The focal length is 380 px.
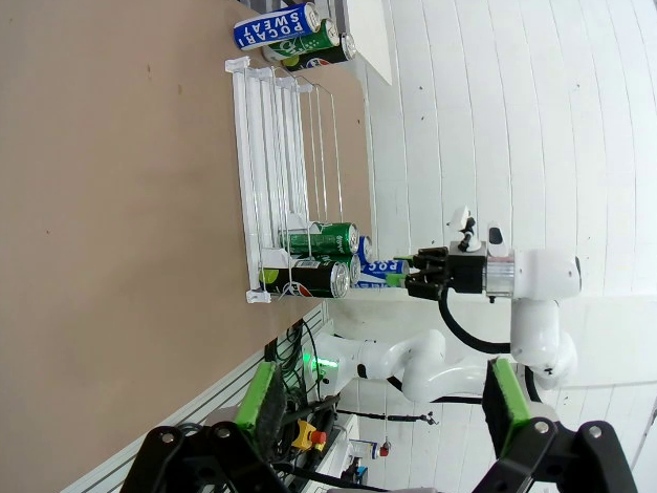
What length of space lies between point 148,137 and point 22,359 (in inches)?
10.91

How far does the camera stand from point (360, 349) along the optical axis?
1.093 metres

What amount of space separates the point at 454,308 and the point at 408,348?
1087mm

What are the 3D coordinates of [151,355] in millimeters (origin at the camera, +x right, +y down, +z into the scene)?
(-208, 127, 401)

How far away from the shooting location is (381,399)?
223.5 centimetres

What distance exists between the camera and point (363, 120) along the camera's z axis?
113.8cm

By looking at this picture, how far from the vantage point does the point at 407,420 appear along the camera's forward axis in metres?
2.109

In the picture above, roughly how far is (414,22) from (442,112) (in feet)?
1.844

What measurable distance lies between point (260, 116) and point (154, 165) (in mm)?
248

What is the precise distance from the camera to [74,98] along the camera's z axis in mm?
297

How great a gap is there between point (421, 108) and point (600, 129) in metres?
1.007

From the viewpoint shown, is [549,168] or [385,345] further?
[549,168]

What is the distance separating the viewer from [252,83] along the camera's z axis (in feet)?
1.896

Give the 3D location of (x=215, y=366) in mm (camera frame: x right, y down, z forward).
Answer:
(-162, 172, 510)

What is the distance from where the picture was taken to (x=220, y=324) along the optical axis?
525 mm

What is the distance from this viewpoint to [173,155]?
1.430 ft

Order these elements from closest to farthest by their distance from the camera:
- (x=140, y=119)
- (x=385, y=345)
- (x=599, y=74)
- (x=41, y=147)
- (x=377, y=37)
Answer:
1. (x=41, y=147)
2. (x=140, y=119)
3. (x=385, y=345)
4. (x=377, y=37)
5. (x=599, y=74)

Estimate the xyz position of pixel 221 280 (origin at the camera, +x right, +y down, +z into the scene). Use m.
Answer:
(-0.154, 0.049, 0.531)

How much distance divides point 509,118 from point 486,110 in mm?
130

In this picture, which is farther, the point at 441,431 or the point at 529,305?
the point at 441,431

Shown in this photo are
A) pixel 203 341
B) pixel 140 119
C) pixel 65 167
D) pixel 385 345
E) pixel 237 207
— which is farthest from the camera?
pixel 385 345

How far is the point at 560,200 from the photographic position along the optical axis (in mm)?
1724

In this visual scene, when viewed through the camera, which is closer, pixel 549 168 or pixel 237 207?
pixel 237 207
